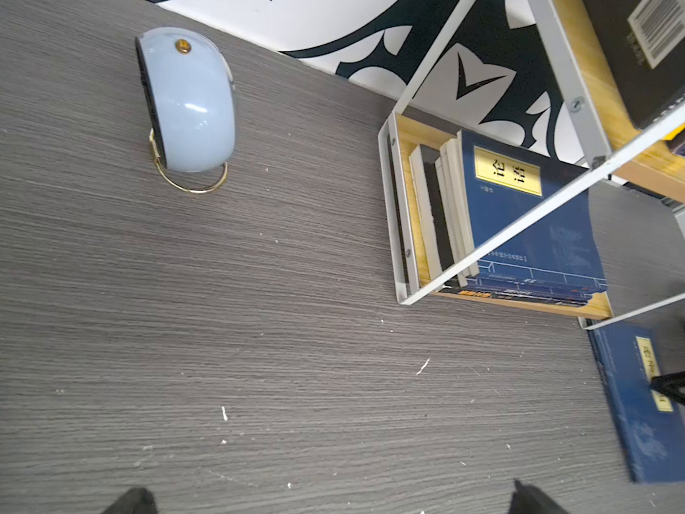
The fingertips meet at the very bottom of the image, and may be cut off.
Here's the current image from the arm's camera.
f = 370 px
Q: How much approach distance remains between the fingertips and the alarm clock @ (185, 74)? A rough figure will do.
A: 0.21 metres
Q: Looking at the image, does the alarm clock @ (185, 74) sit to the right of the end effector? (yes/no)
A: No
